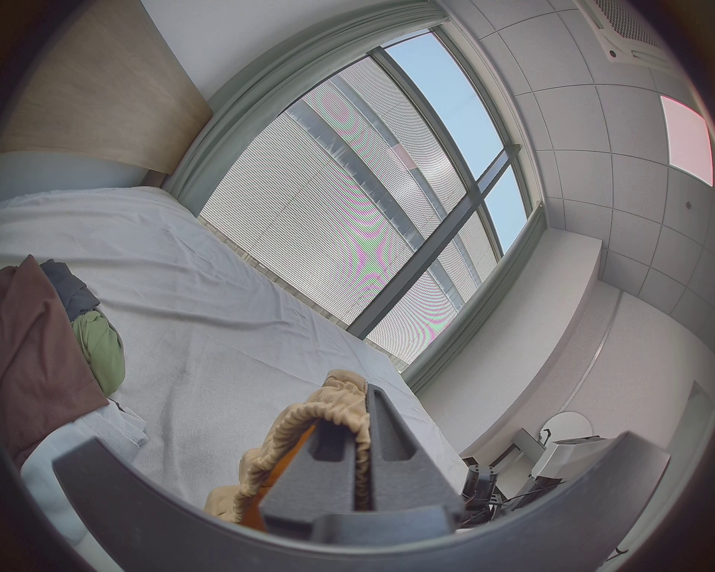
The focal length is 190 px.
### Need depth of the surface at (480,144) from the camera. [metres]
1.402 metres

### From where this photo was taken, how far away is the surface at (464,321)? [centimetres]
172.9 centimetres

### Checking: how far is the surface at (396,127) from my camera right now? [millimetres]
1112 millimetres

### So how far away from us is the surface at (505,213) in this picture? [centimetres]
172.4 centimetres

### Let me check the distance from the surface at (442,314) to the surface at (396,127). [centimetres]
162.6 centimetres

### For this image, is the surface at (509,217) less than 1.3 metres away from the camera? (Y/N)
N

